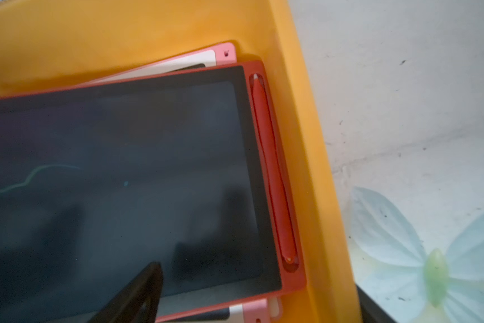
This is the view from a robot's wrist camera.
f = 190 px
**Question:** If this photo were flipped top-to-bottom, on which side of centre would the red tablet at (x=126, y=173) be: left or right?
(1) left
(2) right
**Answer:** (1) left

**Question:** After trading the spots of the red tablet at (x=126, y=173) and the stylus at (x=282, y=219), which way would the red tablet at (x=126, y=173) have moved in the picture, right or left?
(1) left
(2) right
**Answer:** (2) right

